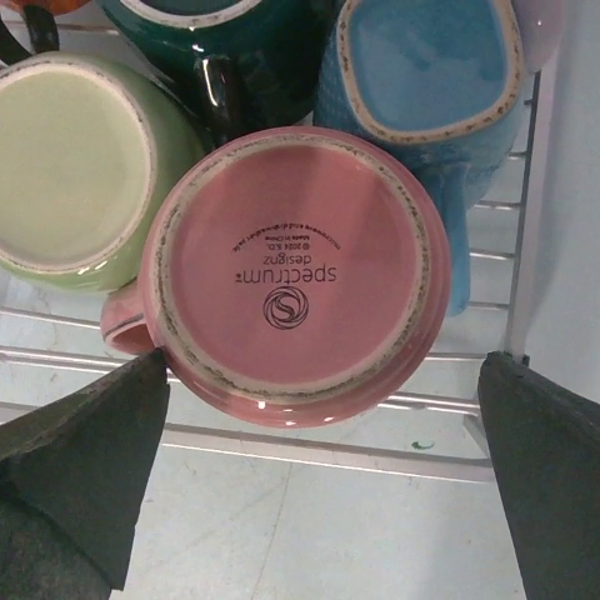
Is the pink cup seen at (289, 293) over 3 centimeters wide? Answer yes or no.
yes
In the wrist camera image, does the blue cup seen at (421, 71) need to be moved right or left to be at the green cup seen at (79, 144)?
left
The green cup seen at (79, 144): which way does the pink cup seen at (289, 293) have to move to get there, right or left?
left
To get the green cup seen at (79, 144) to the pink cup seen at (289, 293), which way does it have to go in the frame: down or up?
down
